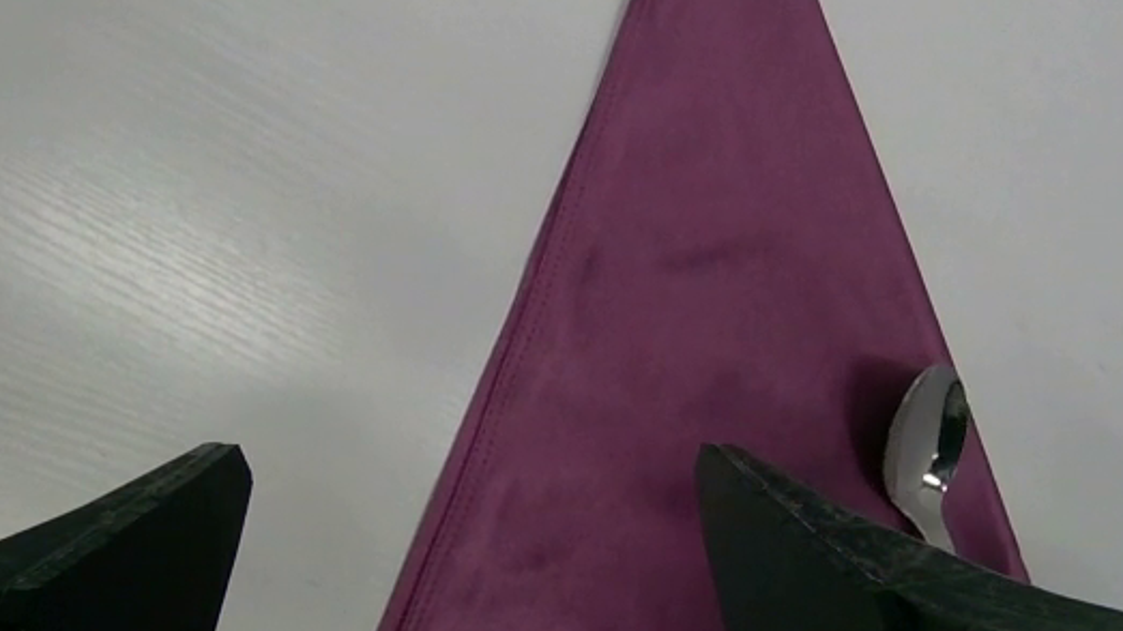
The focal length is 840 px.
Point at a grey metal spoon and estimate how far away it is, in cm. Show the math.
Position in the image: (930, 423)
Opposite edges: (885, 452), (958, 461)
Apparent span = √((958 − 885)² + (461 − 452)²) = 74 px
True span ≈ 2.9 cm
Depth = focal length × true span / apparent span = 840 × 2.9 / 74 = 32.9 cm
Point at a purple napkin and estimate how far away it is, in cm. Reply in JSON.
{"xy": [720, 288], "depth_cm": 32.2}
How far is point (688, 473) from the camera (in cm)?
31.8
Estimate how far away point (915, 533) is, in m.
0.35
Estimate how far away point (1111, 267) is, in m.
0.38
